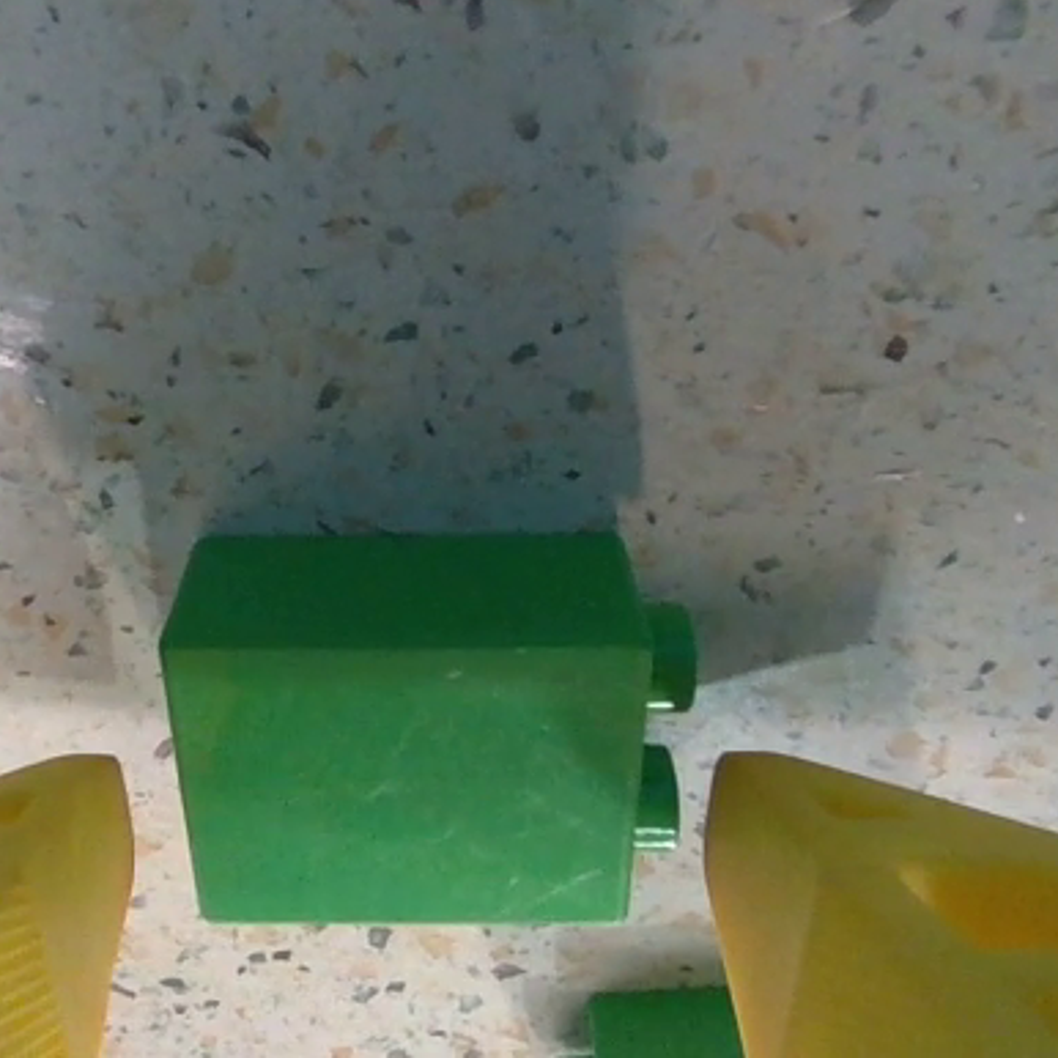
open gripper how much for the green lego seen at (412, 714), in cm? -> 4cm
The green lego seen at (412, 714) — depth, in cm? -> 9cm
